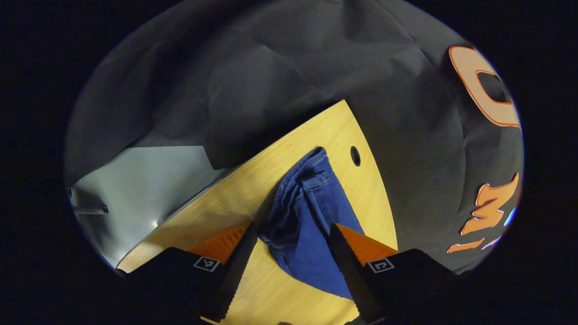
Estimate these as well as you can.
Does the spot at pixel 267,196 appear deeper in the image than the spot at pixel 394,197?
nope
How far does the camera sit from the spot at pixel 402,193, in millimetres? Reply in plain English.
The camera is separated from the spot at pixel 402,193 by 451 millimeters.
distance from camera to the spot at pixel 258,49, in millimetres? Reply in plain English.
In camera coordinates, the spot at pixel 258,49 has a depth of 274 millimeters.
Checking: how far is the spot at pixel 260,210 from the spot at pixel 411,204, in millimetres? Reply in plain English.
Measured point to point, the spot at pixel 260,210 and the spot at pixel 411,204 are 614 millimeters apart.
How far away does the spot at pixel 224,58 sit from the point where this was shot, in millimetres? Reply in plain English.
The picture puts the spot at pixel 224,58 at a depth of 274 millimeters.
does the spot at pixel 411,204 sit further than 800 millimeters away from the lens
nope
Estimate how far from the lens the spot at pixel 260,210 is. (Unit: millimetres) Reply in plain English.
The camera depth at the spot at pixel 260,210 is 145 millimeters.
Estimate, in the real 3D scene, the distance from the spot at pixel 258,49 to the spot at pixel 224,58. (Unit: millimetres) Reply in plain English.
The vector from the spot at pixel 258,49 to the spot at pixel 224,58 has a length of 89 millimeters.
